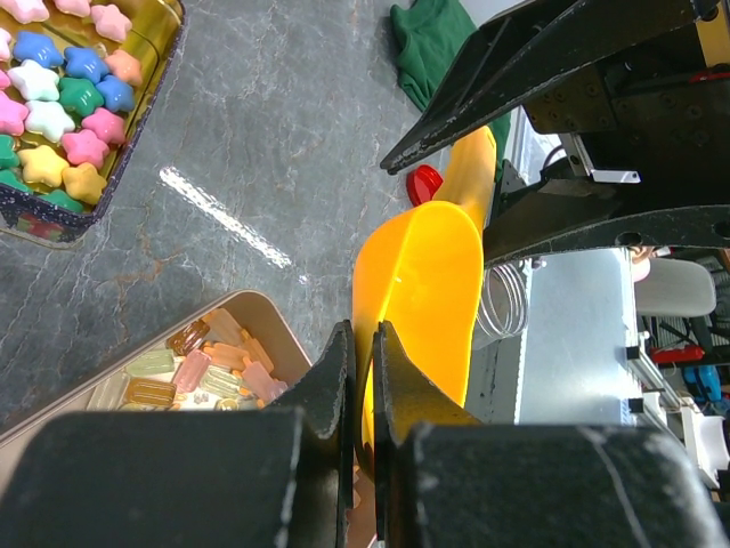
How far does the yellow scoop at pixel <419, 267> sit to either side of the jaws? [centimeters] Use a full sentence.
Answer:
The lateral move that lines the hand up with the yellow scoop at pixel <419, 267> is 2.3 cm to the right.
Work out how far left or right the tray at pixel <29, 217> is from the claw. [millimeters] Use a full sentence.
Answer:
The arm's lateral step to align the jaws with the tray at pixel <29, 217> is 167 mm to the left.
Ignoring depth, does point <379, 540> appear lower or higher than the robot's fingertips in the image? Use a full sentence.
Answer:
In the image, point <379, 540> appears lower than the robot's fingertips.
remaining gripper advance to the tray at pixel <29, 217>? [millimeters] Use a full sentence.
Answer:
Ignoring sideways offset, the tray at pixel <29, 217> is ahead of the fingertips along the gripper's axis by 81 mm.
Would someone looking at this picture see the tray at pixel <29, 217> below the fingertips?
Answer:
No.
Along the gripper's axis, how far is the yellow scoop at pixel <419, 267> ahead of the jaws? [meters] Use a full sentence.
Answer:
The gripper's remaining advance to be level with the yellow scoop at pixel <419, 267> is 0.051 m.
